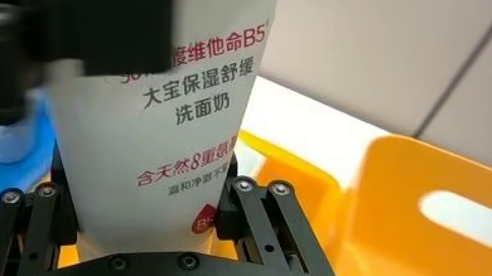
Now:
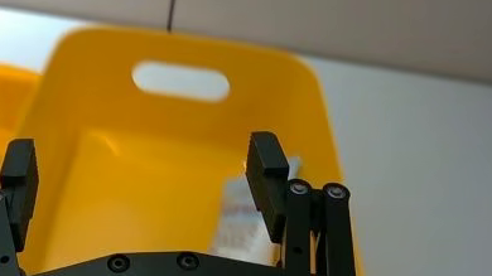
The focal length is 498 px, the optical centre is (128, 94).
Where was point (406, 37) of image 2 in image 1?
out of view
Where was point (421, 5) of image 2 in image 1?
out of view
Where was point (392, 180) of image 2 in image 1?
out of view
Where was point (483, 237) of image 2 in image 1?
out of view
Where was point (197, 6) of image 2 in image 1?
[470, 125]
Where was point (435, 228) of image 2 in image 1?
out of view
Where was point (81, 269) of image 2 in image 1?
on the gripper
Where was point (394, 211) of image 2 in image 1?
out of view
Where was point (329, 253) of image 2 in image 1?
on the gripper
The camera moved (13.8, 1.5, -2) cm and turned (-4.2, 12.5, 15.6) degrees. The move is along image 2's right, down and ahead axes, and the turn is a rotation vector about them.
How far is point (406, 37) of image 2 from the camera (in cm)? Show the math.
Same point in image 1: out of view, so can't triangulate
Depth by eye ≈ 53.3 cm
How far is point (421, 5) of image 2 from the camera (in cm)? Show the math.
Same point in image 1: out of view, so can't triangulate
Depth by eye ≈ 50.4 cm
